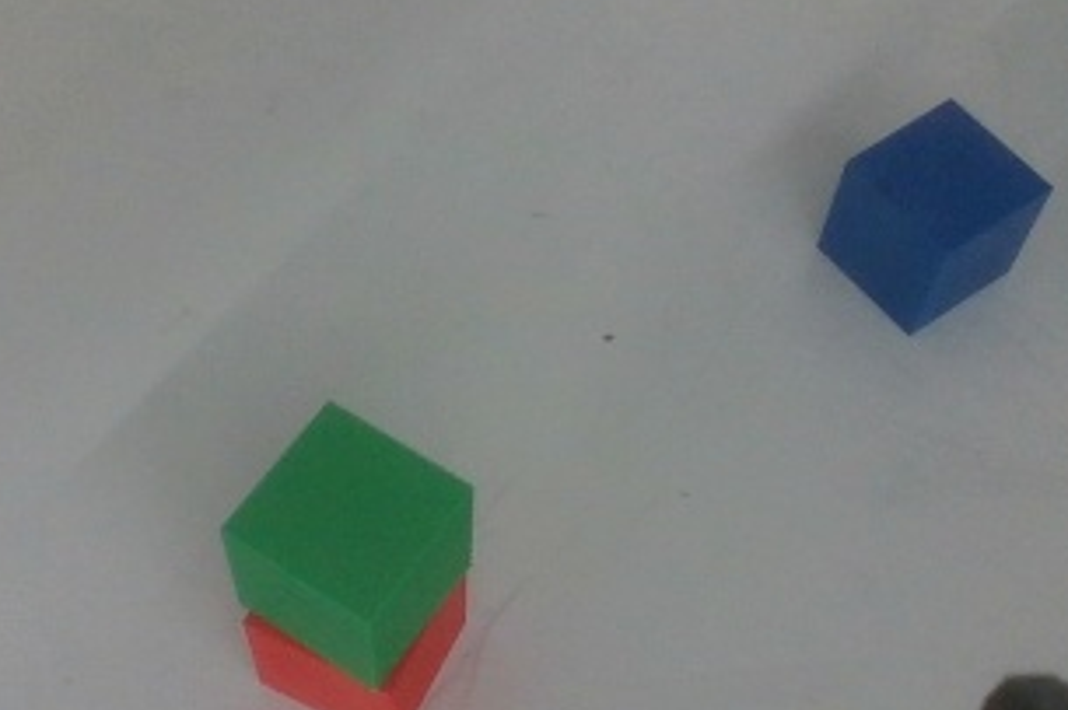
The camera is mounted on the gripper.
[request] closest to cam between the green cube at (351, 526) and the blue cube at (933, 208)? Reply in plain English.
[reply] Between the green cube at (351, 526) and the blue cube at (933, 208), the one closer to the camera is the green cube.
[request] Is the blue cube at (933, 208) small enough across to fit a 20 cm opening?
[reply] Yes.
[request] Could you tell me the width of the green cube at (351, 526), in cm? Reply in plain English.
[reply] The true width of the green cube at (351, 526) is 6.1 cm.
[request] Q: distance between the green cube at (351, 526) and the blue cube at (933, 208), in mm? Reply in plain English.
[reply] The distance separating the green cube at (351, 526) and the blue cube at (933, 208) is roughly 258 mm.
